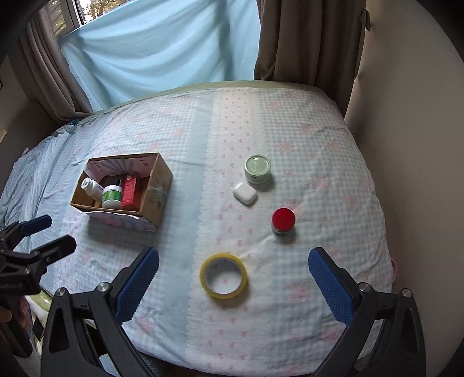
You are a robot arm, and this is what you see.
Edge to edge, the red-lidded jar spans 5.2 centimeters.
A string stretched from the red-lidded jar at (282, 224) to the cardboard box at (144, 219) would measure 30.8 centimeters.
